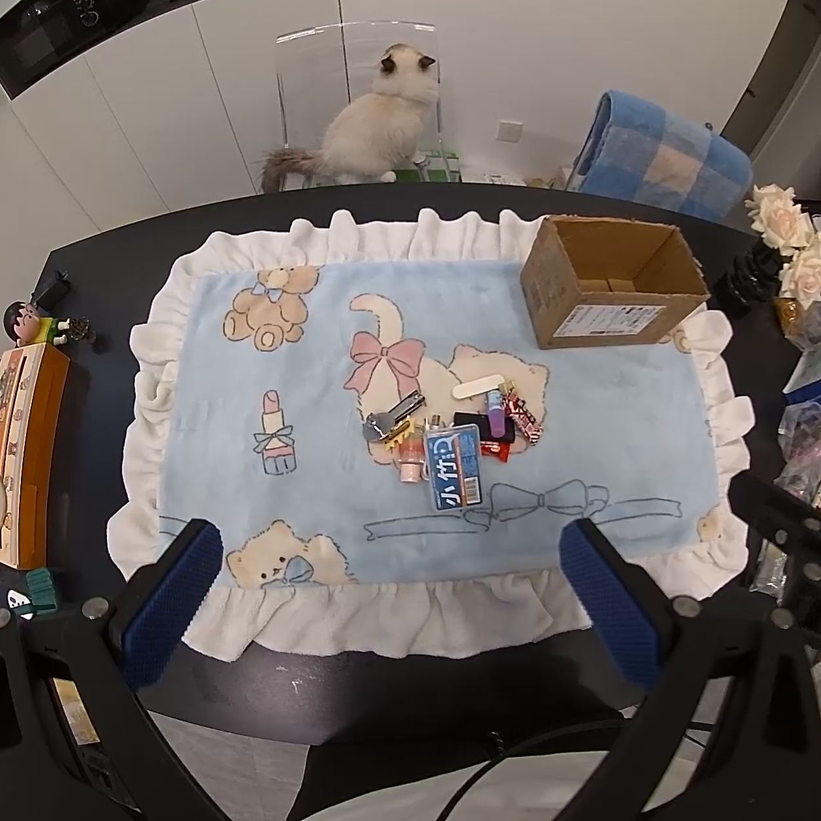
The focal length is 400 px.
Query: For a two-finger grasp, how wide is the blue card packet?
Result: 52 mm
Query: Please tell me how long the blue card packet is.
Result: Roughly 82 mm at its longest.
